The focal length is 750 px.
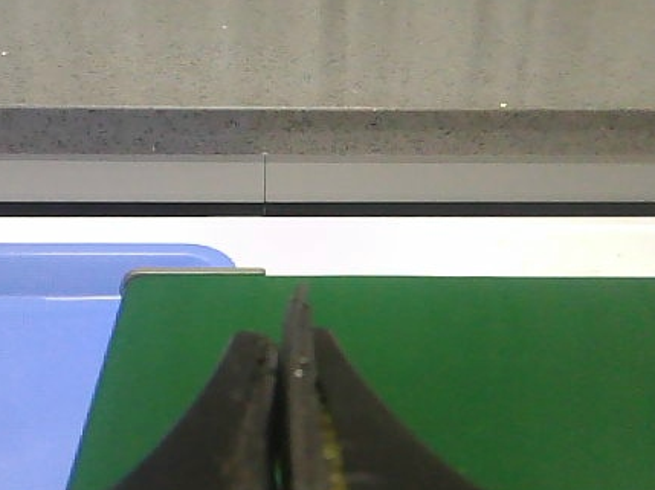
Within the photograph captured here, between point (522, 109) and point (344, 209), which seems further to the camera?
point (344, 209)

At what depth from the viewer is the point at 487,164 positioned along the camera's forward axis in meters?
0.593

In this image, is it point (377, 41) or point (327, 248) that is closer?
point (327, 248)

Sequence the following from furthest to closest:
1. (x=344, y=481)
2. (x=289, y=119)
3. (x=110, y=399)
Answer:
(x=289, y=119)
(x=110, y=399)
(x=344, y=481)

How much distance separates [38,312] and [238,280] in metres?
0.159

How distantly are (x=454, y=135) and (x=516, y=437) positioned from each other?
29.4 centimetres

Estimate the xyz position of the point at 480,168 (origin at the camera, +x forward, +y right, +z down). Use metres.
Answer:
(0.595, 0.120, -0.060)

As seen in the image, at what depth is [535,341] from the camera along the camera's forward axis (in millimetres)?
382

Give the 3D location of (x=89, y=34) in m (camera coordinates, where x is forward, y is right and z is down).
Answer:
(0.665, -0.217, -0.192)

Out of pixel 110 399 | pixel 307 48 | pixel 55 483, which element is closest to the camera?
pixel 110 399

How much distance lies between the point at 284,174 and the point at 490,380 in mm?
280

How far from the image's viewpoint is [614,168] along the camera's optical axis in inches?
23.72

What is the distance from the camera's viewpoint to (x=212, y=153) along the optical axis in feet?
1.863

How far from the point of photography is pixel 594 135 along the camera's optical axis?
58.3cm

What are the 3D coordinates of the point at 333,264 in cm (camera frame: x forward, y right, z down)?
(55.2, 0.4, 1.4)

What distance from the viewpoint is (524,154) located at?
1.933 ft

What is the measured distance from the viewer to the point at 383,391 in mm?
349

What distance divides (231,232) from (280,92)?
4.55 inches

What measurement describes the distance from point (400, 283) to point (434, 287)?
18 mm

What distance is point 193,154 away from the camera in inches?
22.38

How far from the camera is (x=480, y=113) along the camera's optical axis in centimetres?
56.2

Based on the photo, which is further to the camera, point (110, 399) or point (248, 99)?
point (248, 99)

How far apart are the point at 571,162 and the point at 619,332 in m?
0.237
